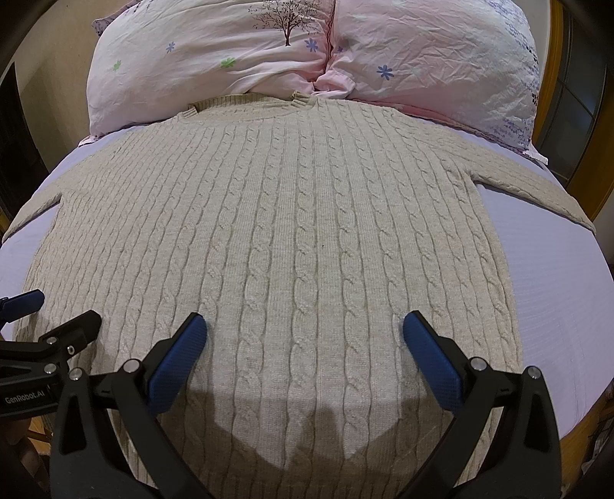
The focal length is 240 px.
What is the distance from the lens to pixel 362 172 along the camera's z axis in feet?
0.644

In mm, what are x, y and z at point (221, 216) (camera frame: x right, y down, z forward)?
(-62, -25, 167)

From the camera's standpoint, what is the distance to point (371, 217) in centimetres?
16.6

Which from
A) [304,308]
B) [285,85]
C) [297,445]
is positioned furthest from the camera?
[285,85]

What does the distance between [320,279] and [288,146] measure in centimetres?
14.8

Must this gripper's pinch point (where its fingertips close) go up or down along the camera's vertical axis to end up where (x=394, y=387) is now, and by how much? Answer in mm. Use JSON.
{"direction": "down", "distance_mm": 33}

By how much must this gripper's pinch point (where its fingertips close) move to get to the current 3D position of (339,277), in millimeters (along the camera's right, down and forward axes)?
(19, -21, 10)

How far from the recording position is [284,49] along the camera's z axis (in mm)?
248

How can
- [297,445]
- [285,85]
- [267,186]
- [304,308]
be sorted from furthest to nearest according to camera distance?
[285,85], [267,186], [304,308], [297,445]

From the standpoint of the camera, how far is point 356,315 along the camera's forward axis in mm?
125

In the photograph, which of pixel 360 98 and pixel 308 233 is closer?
pixel 308 233

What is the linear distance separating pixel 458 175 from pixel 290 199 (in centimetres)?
16.8

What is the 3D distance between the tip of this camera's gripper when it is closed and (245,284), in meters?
0.041

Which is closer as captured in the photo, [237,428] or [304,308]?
[237,428]

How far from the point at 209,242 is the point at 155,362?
0.096 m

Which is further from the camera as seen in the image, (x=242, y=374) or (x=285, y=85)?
(x=285, y=85)

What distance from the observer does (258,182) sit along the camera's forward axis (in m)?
0.189

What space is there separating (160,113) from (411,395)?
49.1cm

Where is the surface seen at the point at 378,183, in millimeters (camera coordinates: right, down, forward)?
(61, -56, 188)

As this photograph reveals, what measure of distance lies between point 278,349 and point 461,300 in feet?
0.382

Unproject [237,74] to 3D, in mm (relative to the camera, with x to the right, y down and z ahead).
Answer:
(-99, -257, 267)

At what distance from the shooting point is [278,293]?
0.435 ft

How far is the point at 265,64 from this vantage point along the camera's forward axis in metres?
0.260

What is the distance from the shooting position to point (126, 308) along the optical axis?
123mm

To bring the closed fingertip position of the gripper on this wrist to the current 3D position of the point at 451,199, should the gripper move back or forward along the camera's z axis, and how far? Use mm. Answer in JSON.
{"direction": "forward", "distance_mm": 48}

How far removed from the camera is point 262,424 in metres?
0.091

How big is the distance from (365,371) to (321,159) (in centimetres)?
17.7
